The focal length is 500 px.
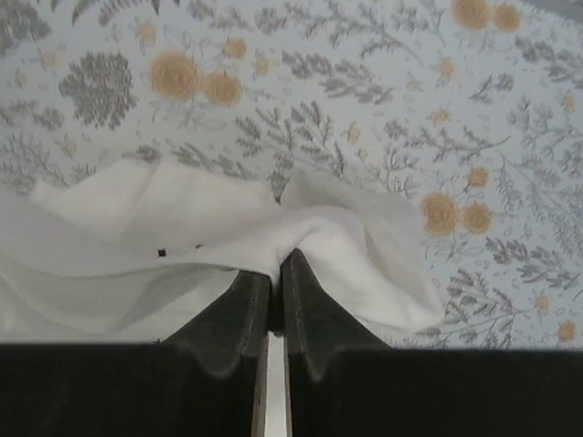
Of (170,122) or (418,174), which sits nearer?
(170,122)

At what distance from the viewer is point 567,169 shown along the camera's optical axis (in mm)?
494

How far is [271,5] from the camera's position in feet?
1.399

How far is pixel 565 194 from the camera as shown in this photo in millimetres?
492

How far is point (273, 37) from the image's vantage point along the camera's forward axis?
42.6cm

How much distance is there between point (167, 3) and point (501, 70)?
318mm

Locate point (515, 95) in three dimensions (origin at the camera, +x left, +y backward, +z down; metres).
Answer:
(-0.218, -0.483, -0.120)

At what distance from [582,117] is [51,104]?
0.496 metres

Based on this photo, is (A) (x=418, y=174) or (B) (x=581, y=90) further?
(B) (x=581, y=90)

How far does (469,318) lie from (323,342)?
0.418 m

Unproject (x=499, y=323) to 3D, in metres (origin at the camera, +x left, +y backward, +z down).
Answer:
(-0.193, -0.468, 0.097)

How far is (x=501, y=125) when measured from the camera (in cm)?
47.7

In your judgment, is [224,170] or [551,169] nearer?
[224,170]

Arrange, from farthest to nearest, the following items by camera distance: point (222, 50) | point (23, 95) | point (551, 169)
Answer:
1. point (551, 169)
2. point (222, 50)
3. point (23, 95)

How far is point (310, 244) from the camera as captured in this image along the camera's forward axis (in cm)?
15.6

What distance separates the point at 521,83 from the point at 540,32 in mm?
60

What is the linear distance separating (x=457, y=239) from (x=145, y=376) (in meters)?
0.458

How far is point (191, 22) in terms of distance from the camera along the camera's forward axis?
0.409m

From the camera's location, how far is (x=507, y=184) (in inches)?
18.75

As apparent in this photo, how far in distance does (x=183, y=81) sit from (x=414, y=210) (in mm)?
230

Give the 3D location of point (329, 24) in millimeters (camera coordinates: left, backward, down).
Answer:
(-34, -439, -173)

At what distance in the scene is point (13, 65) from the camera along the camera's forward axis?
37.5cm

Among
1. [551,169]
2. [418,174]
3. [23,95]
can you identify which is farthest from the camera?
[551,169]
